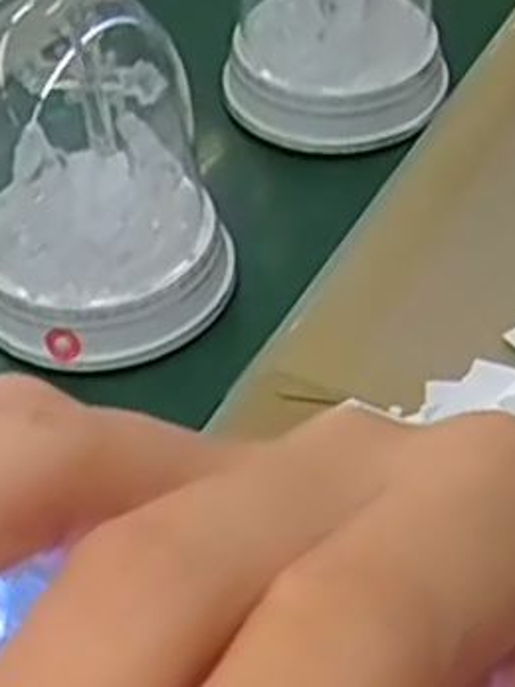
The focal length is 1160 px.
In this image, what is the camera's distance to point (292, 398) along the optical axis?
2.037ft

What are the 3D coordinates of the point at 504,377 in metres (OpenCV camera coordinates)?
(0.129, 0.018, 0.602)

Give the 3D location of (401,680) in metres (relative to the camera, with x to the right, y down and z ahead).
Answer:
(0.014, 0.032, 0.109)

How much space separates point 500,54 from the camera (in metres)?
0.824

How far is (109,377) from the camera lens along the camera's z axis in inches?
27.32

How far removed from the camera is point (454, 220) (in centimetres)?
74.6

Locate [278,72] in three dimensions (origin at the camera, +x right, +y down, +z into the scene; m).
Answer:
(0.014, -0.180, 0.790)

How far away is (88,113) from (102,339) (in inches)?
5.04

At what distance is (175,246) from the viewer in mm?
658

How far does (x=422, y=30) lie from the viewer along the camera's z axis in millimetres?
809

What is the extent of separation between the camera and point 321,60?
78.2cm

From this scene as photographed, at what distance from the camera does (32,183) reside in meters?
0.684

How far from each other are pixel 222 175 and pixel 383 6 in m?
0.163

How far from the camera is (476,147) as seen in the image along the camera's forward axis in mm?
775

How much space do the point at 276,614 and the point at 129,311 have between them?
54.2cm

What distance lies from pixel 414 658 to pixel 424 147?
27.48 inches

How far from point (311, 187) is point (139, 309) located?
0.755 ft
